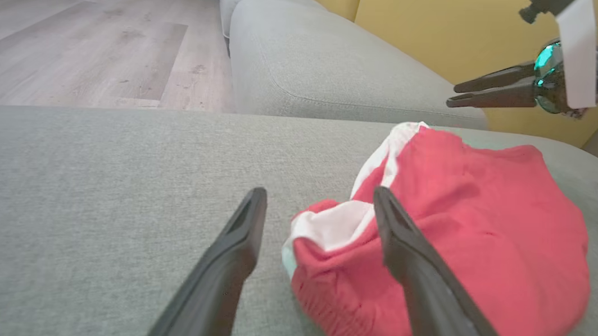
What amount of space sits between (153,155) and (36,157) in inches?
2.92

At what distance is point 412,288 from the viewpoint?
7.2cm

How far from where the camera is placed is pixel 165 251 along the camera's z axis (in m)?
0.149

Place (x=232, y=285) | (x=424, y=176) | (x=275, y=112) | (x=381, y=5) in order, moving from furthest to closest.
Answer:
(x=381, y=5) → (x=275, y=112) → (x=424, y=176) → (x=232, y=285)

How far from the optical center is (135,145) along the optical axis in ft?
0.744

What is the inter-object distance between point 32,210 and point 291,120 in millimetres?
233

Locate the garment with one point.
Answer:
[480, 229]

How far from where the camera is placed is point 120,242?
0.150 m

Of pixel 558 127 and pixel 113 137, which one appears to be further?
pixel 558 127

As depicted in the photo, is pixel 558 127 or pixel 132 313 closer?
pixel 132 313

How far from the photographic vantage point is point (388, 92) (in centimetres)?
55.4

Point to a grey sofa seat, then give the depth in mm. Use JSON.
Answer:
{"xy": [318, 67], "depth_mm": 565}

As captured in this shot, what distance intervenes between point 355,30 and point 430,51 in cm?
27.9

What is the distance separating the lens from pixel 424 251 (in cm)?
7.3

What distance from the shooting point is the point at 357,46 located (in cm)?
73.9

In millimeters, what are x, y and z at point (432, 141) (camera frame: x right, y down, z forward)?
(128, -26, 255)

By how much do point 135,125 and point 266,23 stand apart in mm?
700

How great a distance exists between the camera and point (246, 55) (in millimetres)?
758

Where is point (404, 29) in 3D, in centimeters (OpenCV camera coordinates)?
(41.0, -54.2, 104.8)
